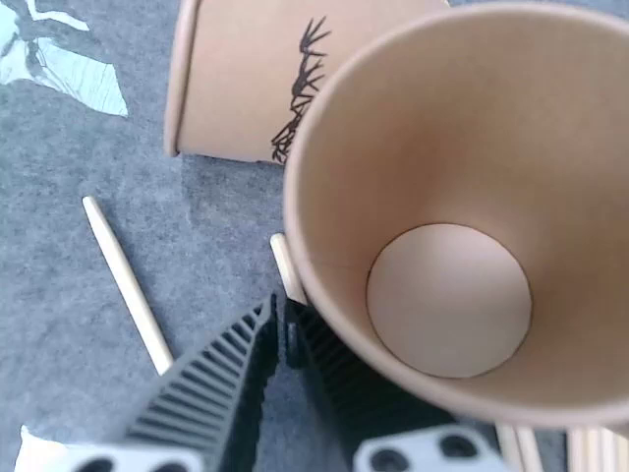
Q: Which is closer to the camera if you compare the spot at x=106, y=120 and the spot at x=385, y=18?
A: the spot at x=385, y=18
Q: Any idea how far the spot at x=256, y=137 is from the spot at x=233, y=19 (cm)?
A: 2.8 cm
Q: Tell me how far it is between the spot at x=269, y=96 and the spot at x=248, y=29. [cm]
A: 1.5 cm
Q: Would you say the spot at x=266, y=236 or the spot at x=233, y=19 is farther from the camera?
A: the spot at x=266, y=236
